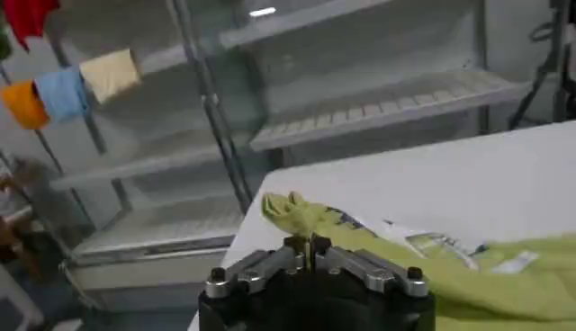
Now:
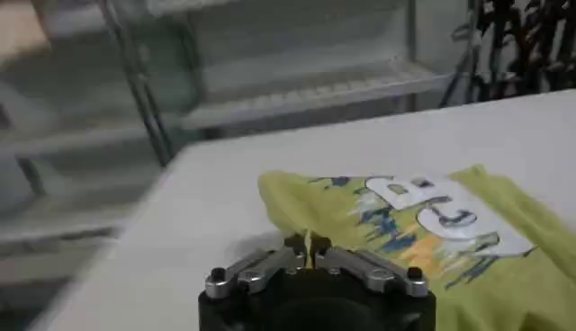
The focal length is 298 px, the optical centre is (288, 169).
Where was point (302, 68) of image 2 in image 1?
[364, 84]
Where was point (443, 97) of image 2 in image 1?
[520, 106]
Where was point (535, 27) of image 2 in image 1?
out of view
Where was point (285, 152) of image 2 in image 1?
[364, 179]
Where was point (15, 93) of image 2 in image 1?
[110, 122]
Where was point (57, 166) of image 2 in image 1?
[141, 185]
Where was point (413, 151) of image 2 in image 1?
[506, 179]
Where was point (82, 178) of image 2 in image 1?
[161, 195]
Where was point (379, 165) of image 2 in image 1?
[469, 194]
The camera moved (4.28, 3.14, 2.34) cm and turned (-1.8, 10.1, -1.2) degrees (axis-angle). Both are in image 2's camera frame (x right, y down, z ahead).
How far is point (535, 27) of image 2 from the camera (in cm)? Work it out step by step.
Match in image 1: out of view, so can't triangulate
Estimated depth: about 90.5 cm
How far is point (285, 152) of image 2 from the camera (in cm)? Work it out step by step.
Match in image 1: (364, 179)
Lens distortion: small
Without the rotation = (364, 179) rotated by (1.8, -10.1, 1.2) degrees = (310, 170)
Shift in x = 310 - 285 = 25 px
Pixels from centre = 310 - 288 = 22 px
Depth = (focal length * move right - pixels from centre * move ahead) / shift = (298 * 4.28 - 22 * 2.34) / 25 = (1275.44 - 51.48) / 25 = 1223.96 / 25 = 49.0 cm
